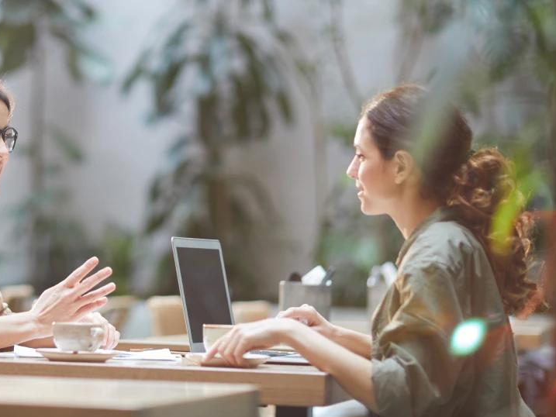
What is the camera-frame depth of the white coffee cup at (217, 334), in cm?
323.5
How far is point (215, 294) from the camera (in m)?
3.543
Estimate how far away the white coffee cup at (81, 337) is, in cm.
321.8
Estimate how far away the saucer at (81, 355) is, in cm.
320.9
